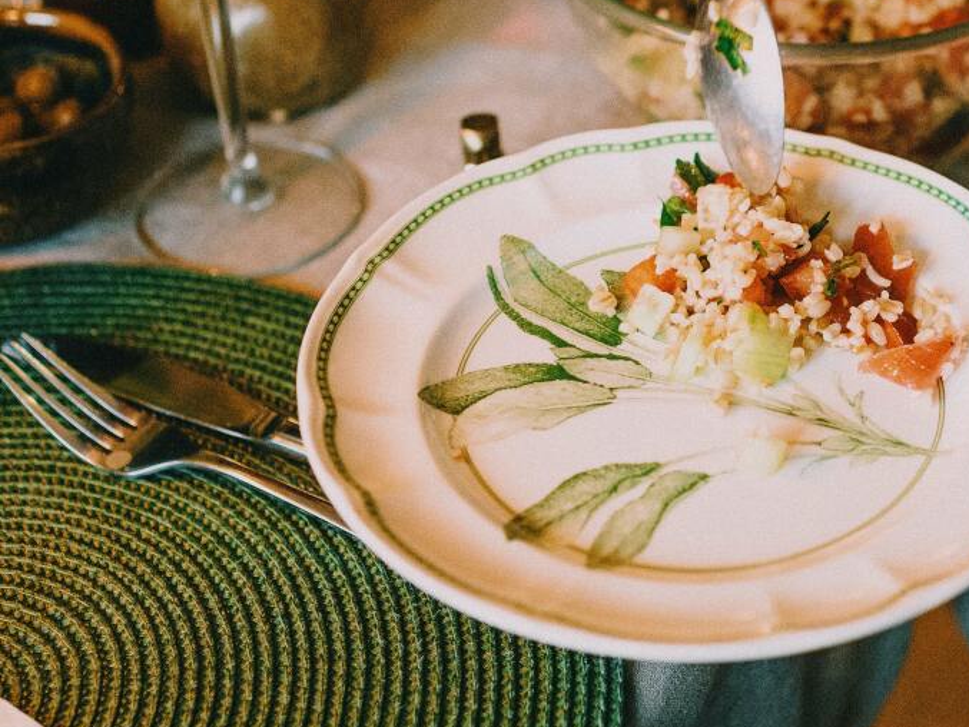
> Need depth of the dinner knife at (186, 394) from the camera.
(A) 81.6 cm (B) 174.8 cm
(A)
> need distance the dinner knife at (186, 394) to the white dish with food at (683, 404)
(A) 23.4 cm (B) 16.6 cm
(B)
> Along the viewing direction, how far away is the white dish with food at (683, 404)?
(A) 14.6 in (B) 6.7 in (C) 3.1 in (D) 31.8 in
(D)
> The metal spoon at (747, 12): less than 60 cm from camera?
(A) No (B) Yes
(A)
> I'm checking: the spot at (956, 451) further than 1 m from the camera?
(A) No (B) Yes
(A)
